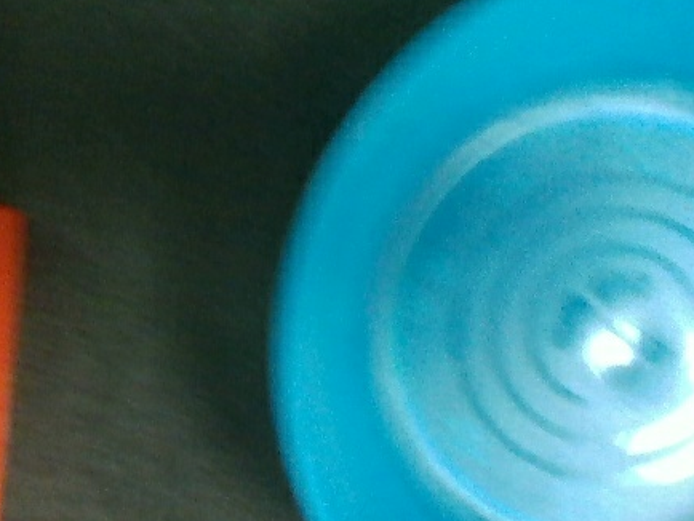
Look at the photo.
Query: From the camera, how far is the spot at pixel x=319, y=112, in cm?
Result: It's roughly 18.4 centimeters from the lens.
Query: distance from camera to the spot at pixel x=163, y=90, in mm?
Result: 182 millimeters or so.
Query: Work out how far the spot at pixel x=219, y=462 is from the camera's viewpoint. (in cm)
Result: Somewhere near 18.2 centimeters.
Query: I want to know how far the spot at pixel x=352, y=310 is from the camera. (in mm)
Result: 174 millimeters.
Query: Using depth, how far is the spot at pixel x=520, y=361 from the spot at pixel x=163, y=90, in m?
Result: About 0.084 meters apart.
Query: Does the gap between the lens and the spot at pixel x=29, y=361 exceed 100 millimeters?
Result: Yes
